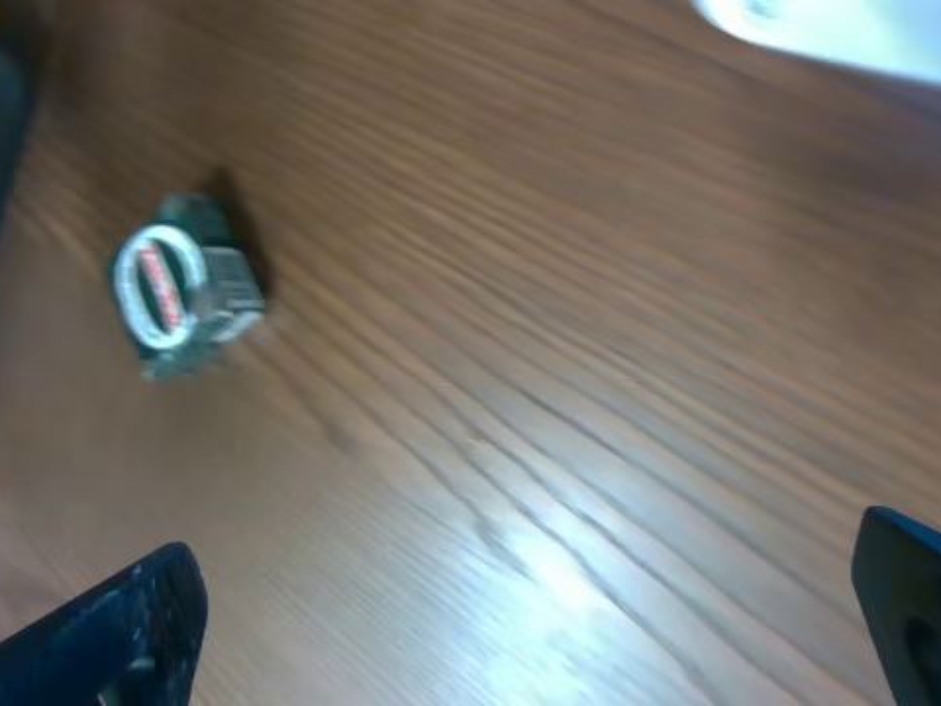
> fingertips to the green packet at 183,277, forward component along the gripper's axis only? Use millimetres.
Still 196 millimetres.
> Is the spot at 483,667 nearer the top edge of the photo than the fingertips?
No.
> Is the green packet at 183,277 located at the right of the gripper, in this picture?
No
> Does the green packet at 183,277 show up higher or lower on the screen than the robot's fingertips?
The green packet at 183,277 is higher in the picture.
